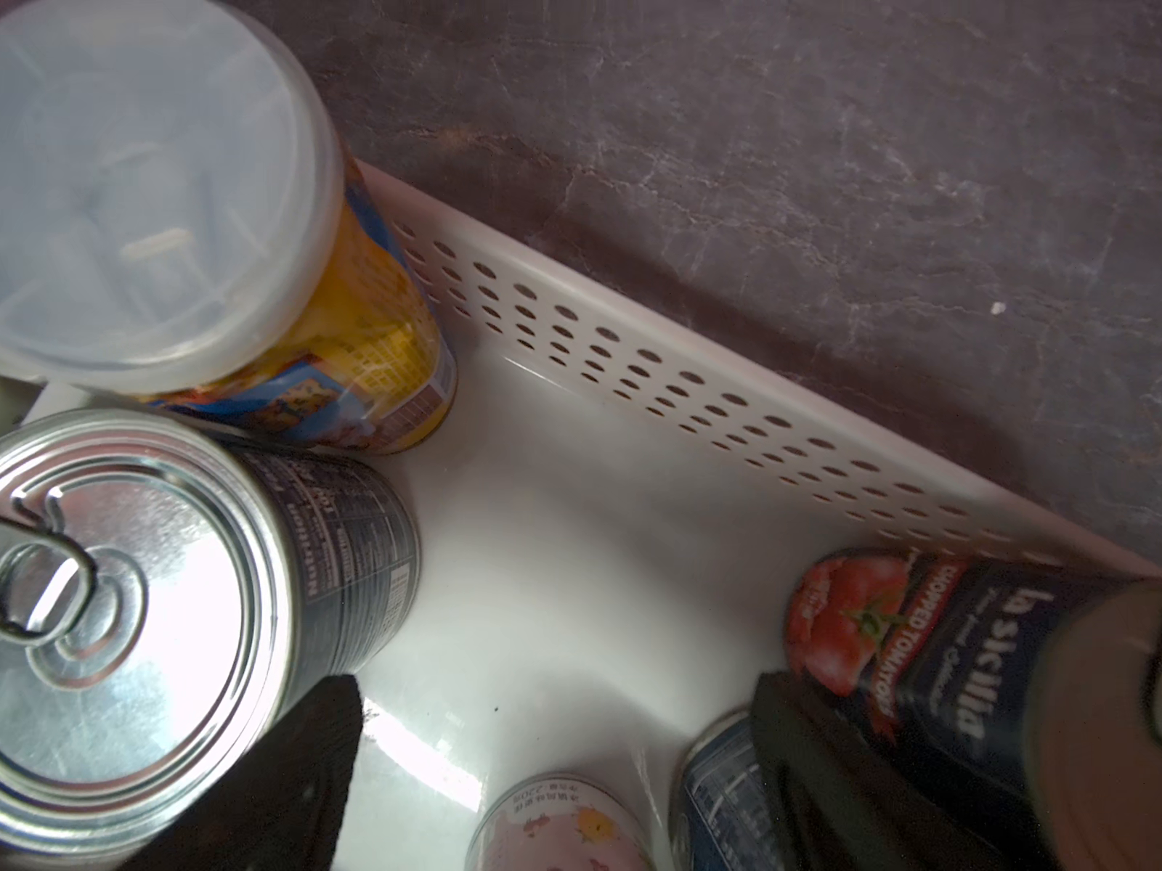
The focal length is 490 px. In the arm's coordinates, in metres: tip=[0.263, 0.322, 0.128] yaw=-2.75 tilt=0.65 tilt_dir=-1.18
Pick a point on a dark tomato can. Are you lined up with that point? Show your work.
Dark tomato can: at (993, 679)
Where the gripper would land if lowered straight down: (551, 610)
Offset right in the picture ≈ 0.103 m
Offset up in the picture ≈ 0.000 m
Picture right, in the arm's axes = (cos(yaw), sin(yaw)) = (cos(-2.75), sin(-2.75)) = (-0.924, -0.382)
Picture up, in the arm's axes = (-sin(yaw), cos(yaw)) = (0.382, -0.924)
Move = offset right * picture right + offset up * picture up = 0.103 * (-0.924, -0.382) + 0.000 * (0.382, -0.924) = (-0.095, -0.039) m
Target = tip + move = (0.263, 0.322) + (-0.095, -0.039) = (0.168, 0.283) m
Distance to move = sqrt((-0.095)^2 + (-0.039)^2) = 0.103 m
Lined up (within 0.02 m)? 0.103 >= 0.02, so no
